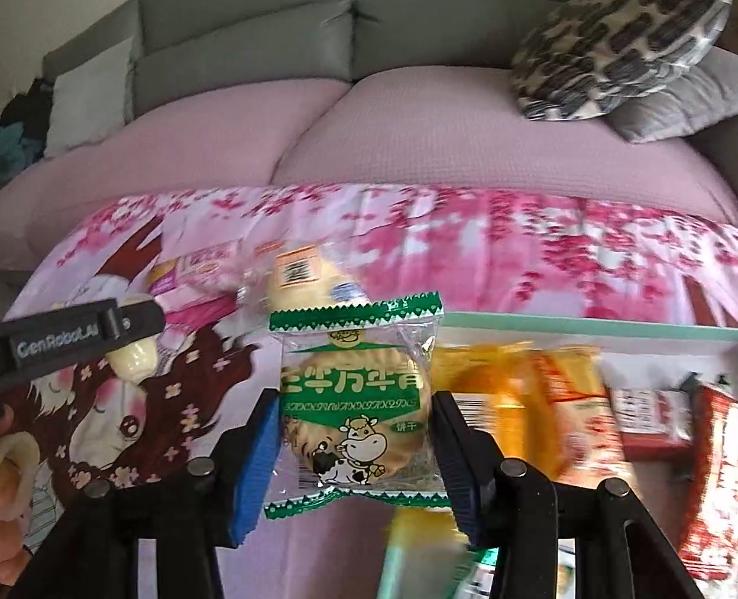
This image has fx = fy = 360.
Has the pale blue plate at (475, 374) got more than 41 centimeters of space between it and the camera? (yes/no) no pale blue plate in view
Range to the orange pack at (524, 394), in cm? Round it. 17 centimeters
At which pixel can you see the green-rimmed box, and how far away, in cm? (583, 326), 21 centimeters
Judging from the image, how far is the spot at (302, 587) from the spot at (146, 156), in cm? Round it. 75 centimeters
